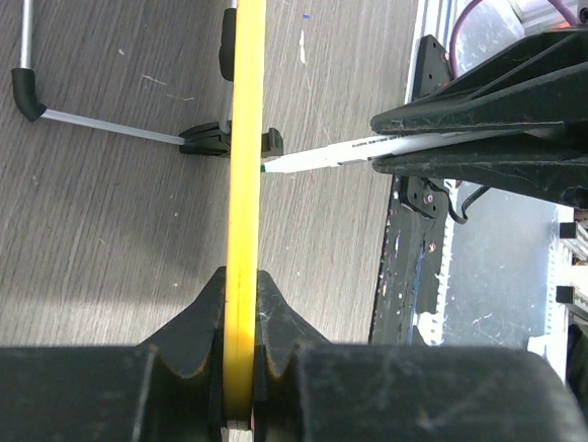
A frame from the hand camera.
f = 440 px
(1) how far between point (x=296, y=115) and point (x=251, y=186)
In mm, please. Roughly is fine. Leave out the unit.
Solution: 278
(2) how far between point (x=134, y=277) and point (x=294, y=294)
In mm, please. Roughly is fine. Leave out the unit.
Solution: 137
(3) how far between point (x=224, y=13) and point (x=157, y=252)
In mm, please. Roughly is fine. Leave out the unit.
Solution: 174
(4) What's the distance from my viewpoint to point (x=185, y=327) (mm)? Roughly is fine. Leave out the unit.
Solution: 89
(5) Which is more close to camera, point (x=251, y=186) or point (x=294, y=294)?
Solution: point (x=251, y=186)
(6) Tell which is farther away: point (x=134, y=277) or point (x=224, y=13).
Solution: point (x=224, y=13)
(7) Point (x=157, y=252) or point (x=296, y=115), farther from camera?
Solution: point (x=296, y=115)
